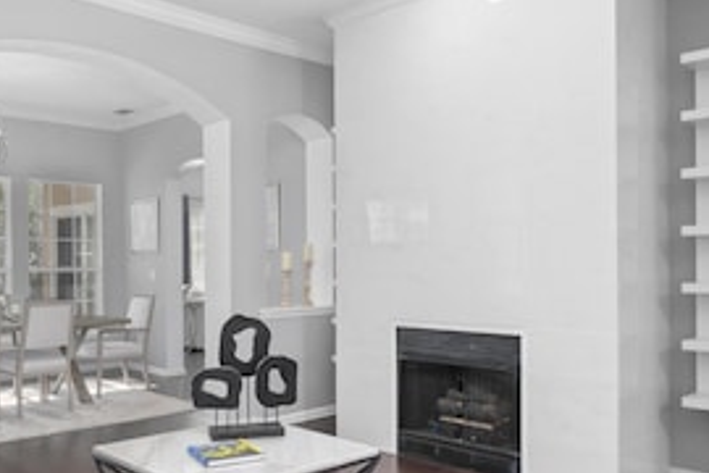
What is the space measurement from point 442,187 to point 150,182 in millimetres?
5088

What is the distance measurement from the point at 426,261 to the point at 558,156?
1.03m

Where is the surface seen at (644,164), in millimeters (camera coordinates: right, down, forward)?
(1510, -368, 4050)

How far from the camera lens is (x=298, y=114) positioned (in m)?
6.03

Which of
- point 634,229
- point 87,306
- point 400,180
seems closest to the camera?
point 634,229

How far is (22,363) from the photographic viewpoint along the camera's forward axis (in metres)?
5.83

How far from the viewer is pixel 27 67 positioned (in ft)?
21.7

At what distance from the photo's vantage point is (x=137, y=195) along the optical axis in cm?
896

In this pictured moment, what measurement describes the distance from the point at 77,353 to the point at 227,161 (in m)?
2.45

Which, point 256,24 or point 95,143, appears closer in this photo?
point 256,24

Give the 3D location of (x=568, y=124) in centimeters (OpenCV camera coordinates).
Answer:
(109, -56, 398)

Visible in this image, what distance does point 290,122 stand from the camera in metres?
6.18

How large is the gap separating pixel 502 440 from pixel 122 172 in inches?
252

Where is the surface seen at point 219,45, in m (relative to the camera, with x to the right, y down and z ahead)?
(-0.96, -1.33, 5.47)

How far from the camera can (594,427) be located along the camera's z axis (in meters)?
3.86

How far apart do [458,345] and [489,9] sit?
1900 millimetres

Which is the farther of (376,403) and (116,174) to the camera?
(116,174)

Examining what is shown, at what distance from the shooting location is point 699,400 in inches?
155

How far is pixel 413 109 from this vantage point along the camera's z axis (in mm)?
4710

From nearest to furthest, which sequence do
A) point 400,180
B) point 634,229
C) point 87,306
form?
point 634,229 < point 400,180 < point 87,306

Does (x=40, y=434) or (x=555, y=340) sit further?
(x=40, y=434)

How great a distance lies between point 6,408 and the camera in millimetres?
6380

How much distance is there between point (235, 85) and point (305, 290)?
5.84 feet
